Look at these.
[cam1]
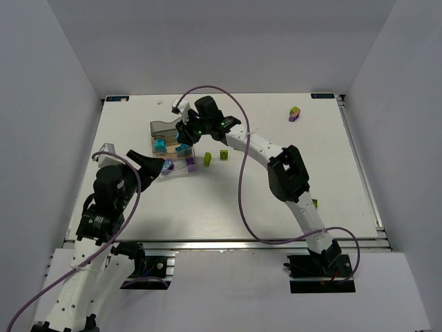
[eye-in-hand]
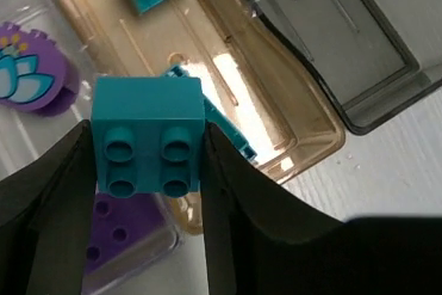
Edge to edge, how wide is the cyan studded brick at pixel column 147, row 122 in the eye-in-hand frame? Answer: Something like 3.0 cm.
